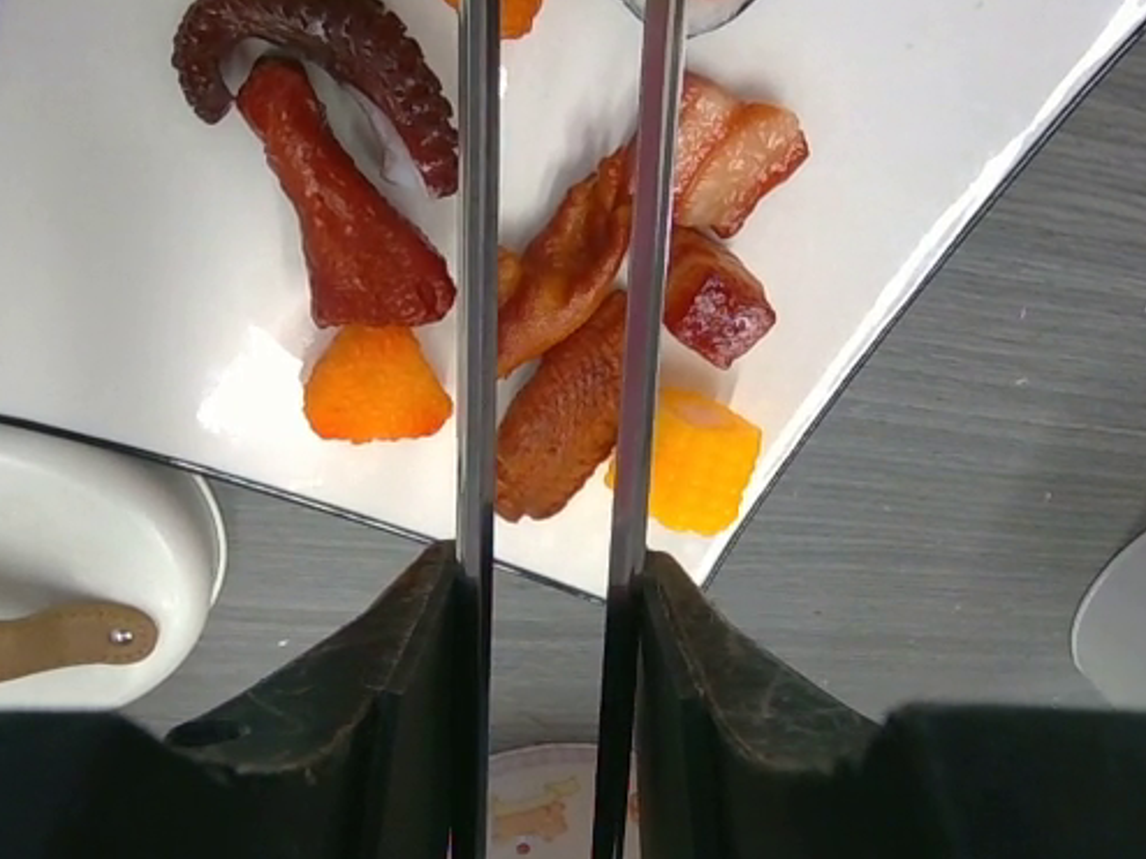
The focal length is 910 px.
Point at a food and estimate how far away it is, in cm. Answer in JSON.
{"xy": [376, 272], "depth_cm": 19.5}
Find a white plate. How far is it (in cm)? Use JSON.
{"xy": [107, 292], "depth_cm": 19.7}
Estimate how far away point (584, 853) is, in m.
0.300
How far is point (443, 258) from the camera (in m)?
0.204
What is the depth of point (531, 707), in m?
0.324
